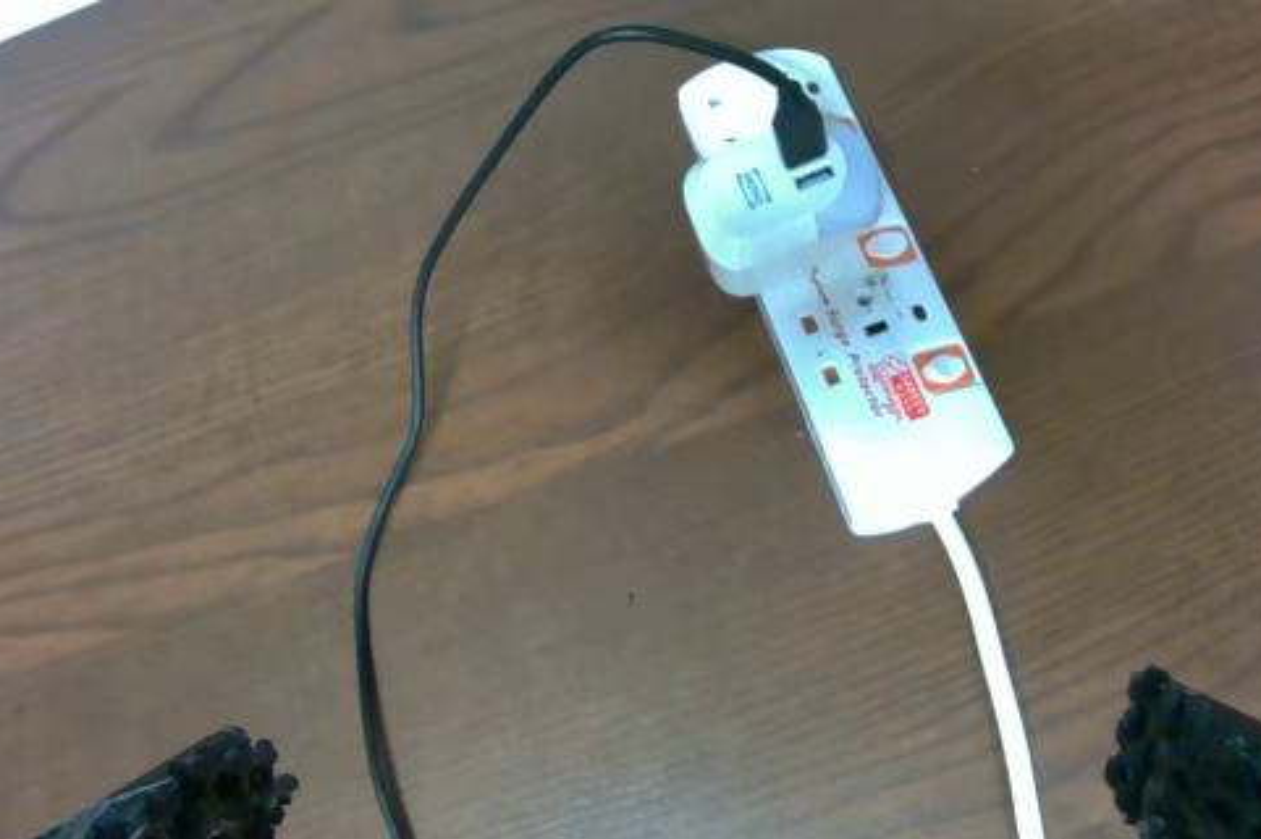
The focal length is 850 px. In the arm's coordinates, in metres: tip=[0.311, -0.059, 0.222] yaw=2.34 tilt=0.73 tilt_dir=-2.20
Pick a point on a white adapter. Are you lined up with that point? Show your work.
White adapter: at (806, 234)
Where the gripper would land, going straight down: (759, 742)
Error right in the picture ~ 0.025 m
Error up in the picture ~ 0.175 m
Picture right, in the arm's axes = (cos(yaw), sin(yaw)) = (cos(2.34), sin(2.34)) = (-0.696, 0.718)
Picture up, in the arm's axes = (-sin(yaw), cos(yaw)) = (-0.718, -0.696)
Move = error right * picture right + error up * picture up = 0.025 * (-0.696, 0.718) + 0.175 * (-0.718, -0.696) = (-0.143, -0.104) m
Target = tip + move = (0.311, -0.059) + (-0.143, -0.104) = (0.168, -0.163) m
Length of the move = sqrt((-0.143)**2 + (-0.104)**2) = 0.177 m
Lined up (within 0.02 m)? 0.177 >= 0.02, so no
